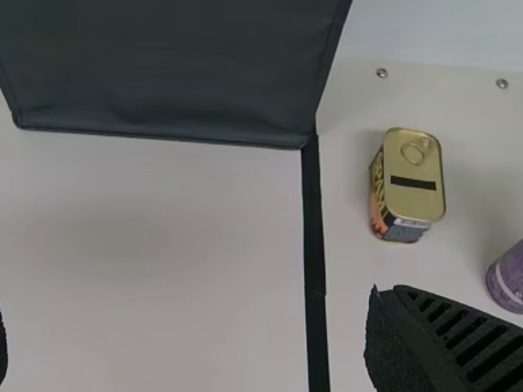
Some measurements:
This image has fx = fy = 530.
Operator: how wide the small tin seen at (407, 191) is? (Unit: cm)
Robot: 6.3 centimetres
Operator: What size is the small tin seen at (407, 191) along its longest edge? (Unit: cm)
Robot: 10.9 centimetres
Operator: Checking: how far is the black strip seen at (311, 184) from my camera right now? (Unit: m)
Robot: 0.526 metres
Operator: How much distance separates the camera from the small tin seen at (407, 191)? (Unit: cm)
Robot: 47.6 centimetres
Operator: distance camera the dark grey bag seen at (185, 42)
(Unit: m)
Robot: 0.433 metres
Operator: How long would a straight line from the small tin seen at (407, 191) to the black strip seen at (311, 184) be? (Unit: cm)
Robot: 9.4 centimetres
